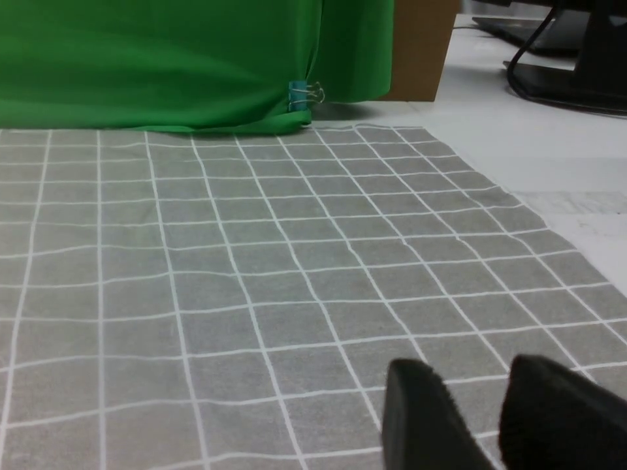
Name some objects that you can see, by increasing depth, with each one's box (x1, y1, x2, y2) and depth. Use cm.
1. blue binder clip: [289, 80, 325, 112], 59.3 cm
2. brown cardboard box: [379, 0, 460, 101], 67.6 cm

